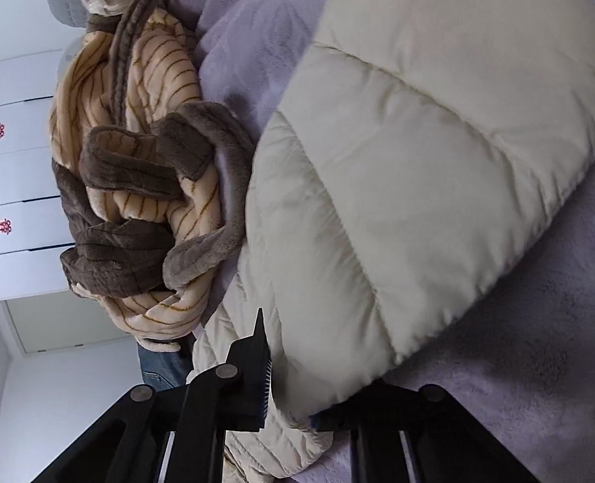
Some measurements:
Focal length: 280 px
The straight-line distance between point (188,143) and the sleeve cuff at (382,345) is nine inches.
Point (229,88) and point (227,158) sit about three inches from each other.
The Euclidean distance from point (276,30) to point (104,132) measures eight inches.
